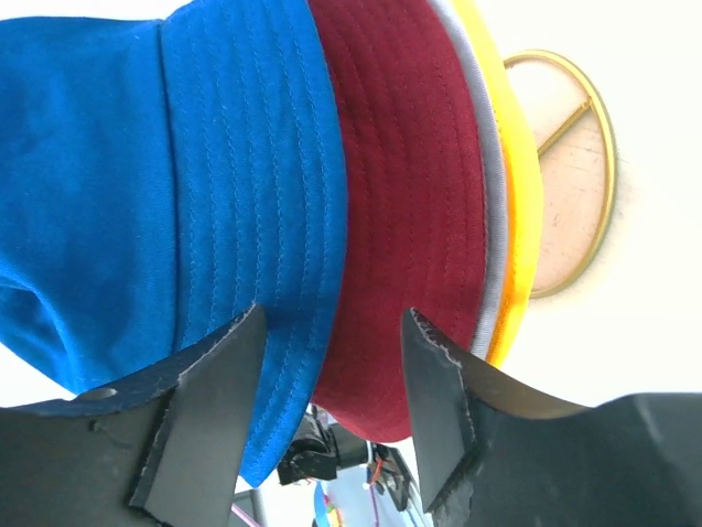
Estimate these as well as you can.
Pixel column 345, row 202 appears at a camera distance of 12.8 centimeters.
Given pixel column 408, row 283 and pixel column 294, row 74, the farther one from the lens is pixel column 408, row 283.
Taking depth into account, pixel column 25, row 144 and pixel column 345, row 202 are 9.3 centimeters apart.
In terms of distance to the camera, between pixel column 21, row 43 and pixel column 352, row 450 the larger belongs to pixel column 352, row 450.
